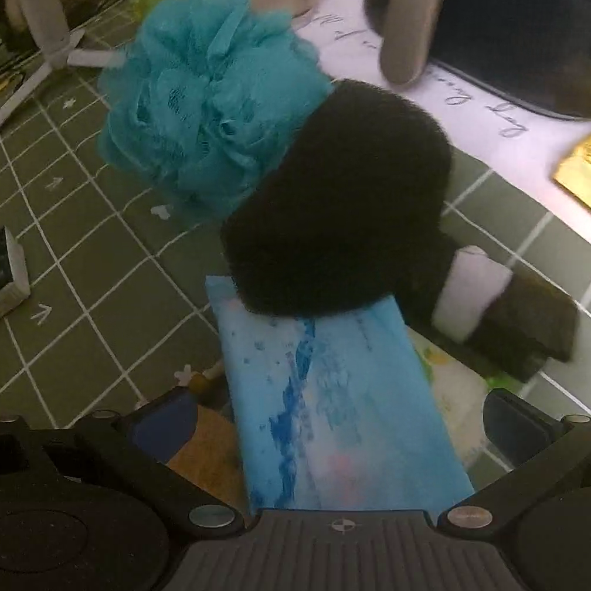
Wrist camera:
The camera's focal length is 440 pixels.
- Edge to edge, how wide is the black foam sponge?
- about 6.3 cm
